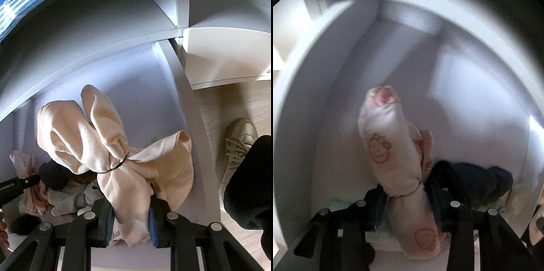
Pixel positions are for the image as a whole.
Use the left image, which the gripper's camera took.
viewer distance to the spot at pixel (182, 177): 0.110 m
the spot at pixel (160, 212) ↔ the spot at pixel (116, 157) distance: 0.045 m
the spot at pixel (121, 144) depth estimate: 0.097 m
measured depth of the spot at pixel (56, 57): 0.187 m
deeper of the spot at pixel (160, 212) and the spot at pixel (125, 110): the spot at pixel (125, 110)
